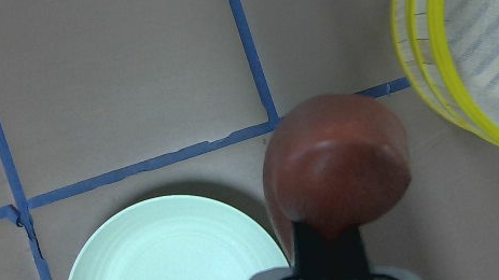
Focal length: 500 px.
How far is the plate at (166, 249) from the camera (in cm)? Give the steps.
Real span ≈ 17.5 cm
Edge pixels: (69, 278), (270, 236)
Apparent span = √((270 − 69)² + (278 − 236)²) = 205 px
Distance = focal length × real span ÷ apparent span = 500 × 17.5 ÷ 205 = 42.7 cm
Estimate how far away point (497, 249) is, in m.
0.451
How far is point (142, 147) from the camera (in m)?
0.452
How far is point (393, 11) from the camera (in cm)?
43.7
